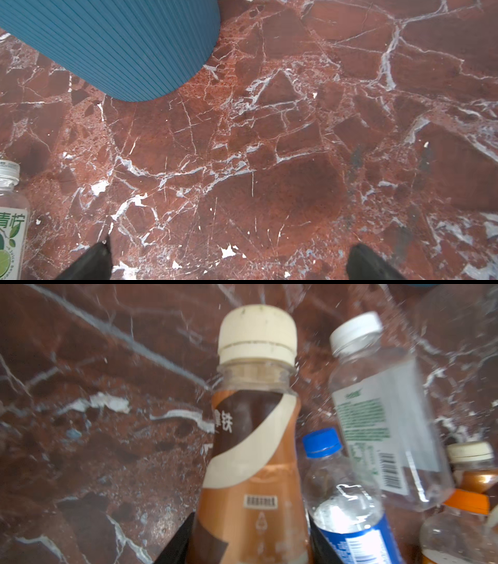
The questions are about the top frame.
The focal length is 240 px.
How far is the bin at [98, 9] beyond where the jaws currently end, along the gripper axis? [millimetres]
Approx. 131 mm
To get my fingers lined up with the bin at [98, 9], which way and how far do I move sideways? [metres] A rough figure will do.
0.09 m to the left
